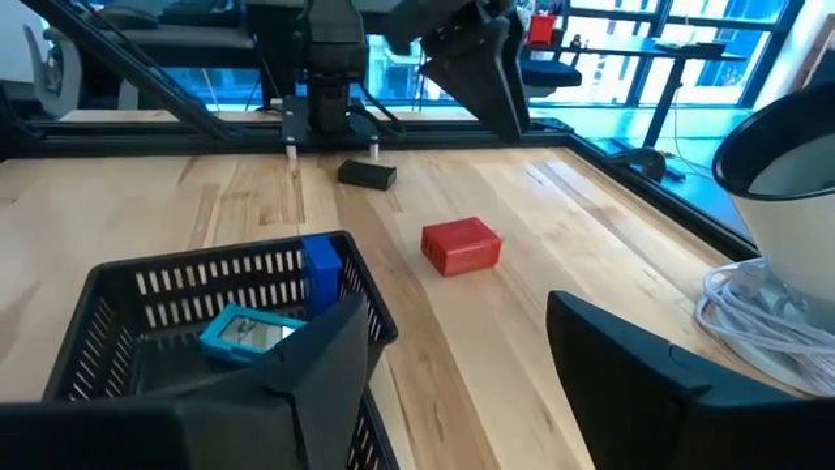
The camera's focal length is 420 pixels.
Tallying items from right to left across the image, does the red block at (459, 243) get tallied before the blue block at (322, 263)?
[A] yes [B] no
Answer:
A
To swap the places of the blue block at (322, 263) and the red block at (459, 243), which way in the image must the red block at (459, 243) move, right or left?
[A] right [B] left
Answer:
B
